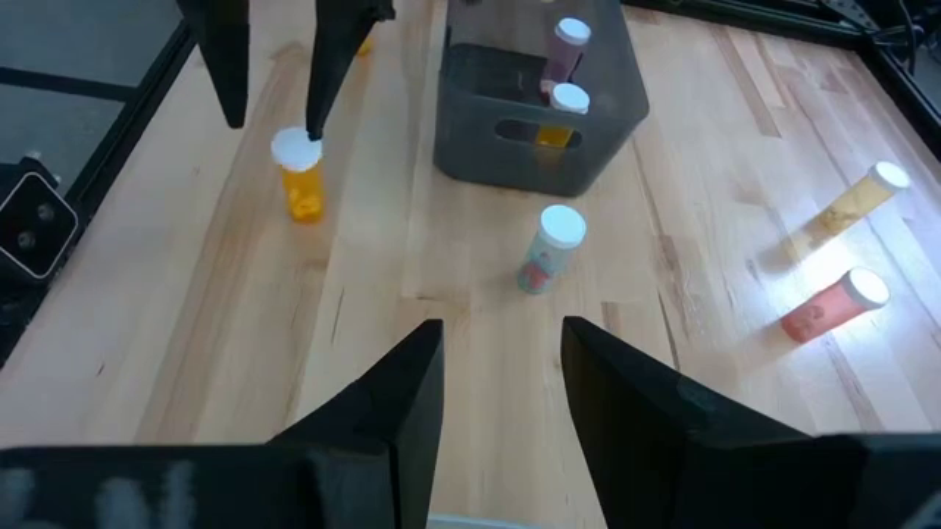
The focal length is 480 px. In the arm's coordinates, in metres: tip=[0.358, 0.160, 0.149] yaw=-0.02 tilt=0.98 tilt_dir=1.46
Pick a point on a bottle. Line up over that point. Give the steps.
Bottle: at (296, 149)
Where the gripper would land: (447, 479)
Gap right in the image ≈ -0.094 m
Gap up in the image ≈ 0.150 m
Image right, in the arm's axes = (cos(yaw), sin(yaw)) = (cos(-0.02), sin(-0.02)) = (1.000, -0.020)
Image up, in the arm's axes = (-sin(yaw), cos(yaw)) = (0.020, 1.000)
Move = gap right × image right + gap up × image up = -0.094 × (1.000, -0.020) + 0.150 × (0.020, 1.000) = (-0.091, 0.152) m
Goal = tip + move = (0.358, 0.160) + (-0.091, 0.152) = (0.267, 0.312) m
Length of the move = √((-0.091)² + 0.152²) = 0.177 m
Already lined up (within 0.02 m)? 0.177 ≥ 0.02, so no
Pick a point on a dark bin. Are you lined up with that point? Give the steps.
Dark bin: at (494, 110)
Where the gripper would land: (447, 479)
Gap right in the image ≈ 0.015 m
Gap up in the image ≈ 0.196 m
Image right, in the arm's axes = (cos(yaw), sin(yaw)) = (cos(-0.02), sin(-0.02)) = (1.000, -0.020)
Image up, in the arm's axes = (-sin(yaw), cos(yaw)) = (0.020, 1.000)
Move = gap right × image right + gap up × image up = 0.015 × (1.000, -0.020) + 0.196 × (0.020, 1.000) = (0.019, 0.196) m
Goal = tip + move = (0.358, 0.160) + (0.019, 0.196) = (0.377, 0.356) m
Length of the move = √(0.019² + 0.196²) = 0.197 m
Lined up (within 0.02 m)? 0.197 ≥ 0.02, so no
